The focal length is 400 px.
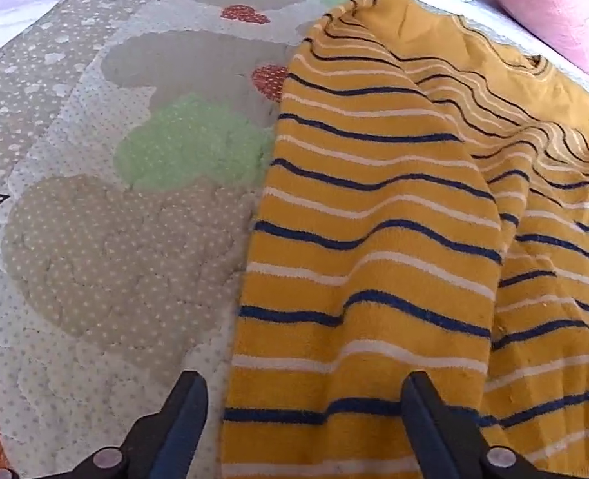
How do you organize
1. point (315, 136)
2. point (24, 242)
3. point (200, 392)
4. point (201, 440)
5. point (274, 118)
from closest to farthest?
point (200, 392) → point (201, 440) → point (24, 242) → point (315, 136) → point (274, 118)

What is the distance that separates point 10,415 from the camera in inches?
4.48

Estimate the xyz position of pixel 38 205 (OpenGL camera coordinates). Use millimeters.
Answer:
(-125, 19, -165)

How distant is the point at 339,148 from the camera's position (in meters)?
0.211

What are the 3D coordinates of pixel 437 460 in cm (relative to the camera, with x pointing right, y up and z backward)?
(3.2, -5.0, -7.6)

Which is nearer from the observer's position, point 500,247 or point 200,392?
point 200,392

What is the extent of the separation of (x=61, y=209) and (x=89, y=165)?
0.035m

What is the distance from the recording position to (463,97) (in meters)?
0.283

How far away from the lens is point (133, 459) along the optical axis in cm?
7.0

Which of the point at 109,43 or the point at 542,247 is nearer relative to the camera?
the point at 542,247

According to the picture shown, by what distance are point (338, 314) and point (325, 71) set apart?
17.7cm

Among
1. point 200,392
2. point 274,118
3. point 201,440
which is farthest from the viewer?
point 274,118

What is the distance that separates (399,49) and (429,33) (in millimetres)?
70

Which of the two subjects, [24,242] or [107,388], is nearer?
[107,388]

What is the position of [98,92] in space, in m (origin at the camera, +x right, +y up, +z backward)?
(-0.130, 0.100, -0.230)

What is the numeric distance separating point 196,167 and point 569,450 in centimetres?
23.6

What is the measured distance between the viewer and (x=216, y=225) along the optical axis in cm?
18.7

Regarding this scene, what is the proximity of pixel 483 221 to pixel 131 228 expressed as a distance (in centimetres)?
16.9

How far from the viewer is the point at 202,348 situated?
0.147m

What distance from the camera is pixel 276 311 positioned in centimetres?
15.3

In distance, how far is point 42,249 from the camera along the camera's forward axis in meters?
0.154

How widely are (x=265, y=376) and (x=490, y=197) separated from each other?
0.146m

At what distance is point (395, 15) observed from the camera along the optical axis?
0.360 meters
